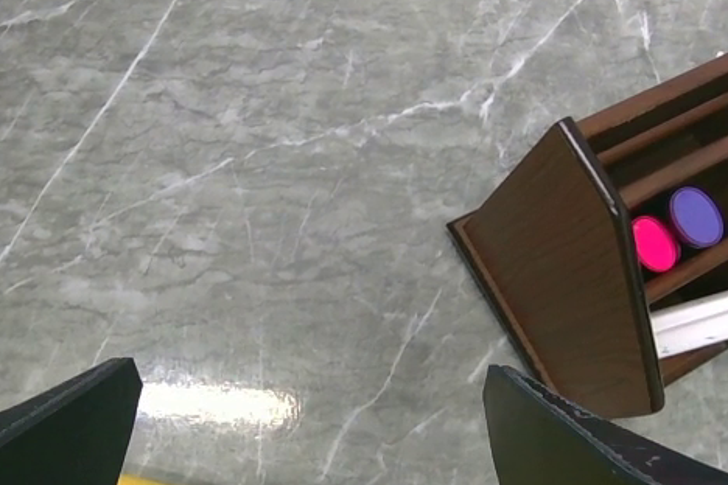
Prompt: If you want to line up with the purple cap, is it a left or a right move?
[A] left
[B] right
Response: [B] right

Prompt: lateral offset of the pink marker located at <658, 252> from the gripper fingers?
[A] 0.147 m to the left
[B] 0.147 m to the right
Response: [B] 0.147 m to the right

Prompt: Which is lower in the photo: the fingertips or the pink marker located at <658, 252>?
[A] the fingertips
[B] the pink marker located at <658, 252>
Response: [A] the fingertips

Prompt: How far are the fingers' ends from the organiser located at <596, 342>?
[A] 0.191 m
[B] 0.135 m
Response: [A] 0.191 m

